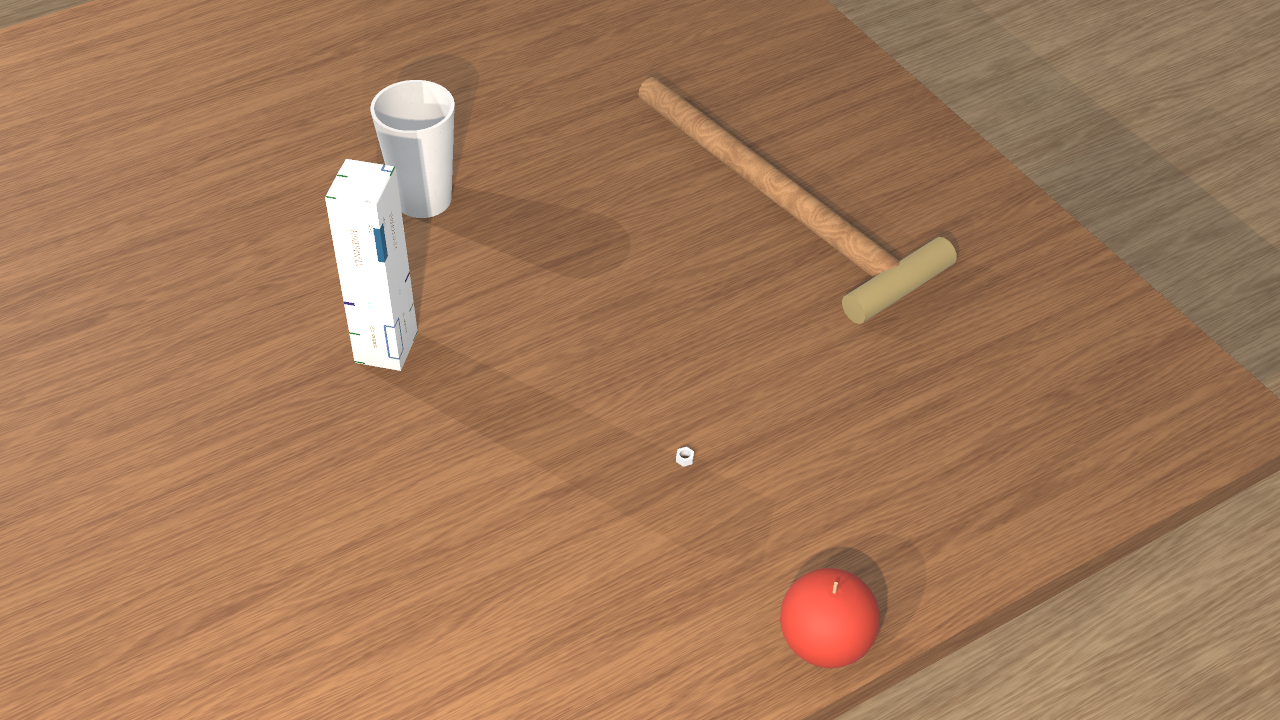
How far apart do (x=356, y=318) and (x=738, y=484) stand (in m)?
0.325

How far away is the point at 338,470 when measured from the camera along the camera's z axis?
1248mm

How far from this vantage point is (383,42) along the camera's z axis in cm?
160.7

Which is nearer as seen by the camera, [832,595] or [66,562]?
[832,595]

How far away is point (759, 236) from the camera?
56.14 inches

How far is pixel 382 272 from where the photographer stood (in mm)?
1234

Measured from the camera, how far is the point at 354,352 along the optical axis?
131.1 cm

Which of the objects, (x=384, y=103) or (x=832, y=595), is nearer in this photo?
(x=832, y=595)

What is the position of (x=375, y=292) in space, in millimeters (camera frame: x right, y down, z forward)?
(-203, -52, 1252)

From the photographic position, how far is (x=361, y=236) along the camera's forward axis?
47.63 inches

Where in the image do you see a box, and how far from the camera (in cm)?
[372, 262], 122.8 cm

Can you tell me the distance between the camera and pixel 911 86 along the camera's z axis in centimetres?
156.8

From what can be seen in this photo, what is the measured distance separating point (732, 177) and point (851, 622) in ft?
1.697

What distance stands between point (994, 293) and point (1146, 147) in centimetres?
123.8

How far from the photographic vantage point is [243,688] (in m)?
1.119

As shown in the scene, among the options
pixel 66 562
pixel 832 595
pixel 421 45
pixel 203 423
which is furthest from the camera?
pixel 421 45

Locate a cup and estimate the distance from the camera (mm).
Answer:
(417, 148), 1368 mm

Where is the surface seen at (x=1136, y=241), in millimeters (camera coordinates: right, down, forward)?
(716, -171, 2353)

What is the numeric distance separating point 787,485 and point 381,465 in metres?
0.311
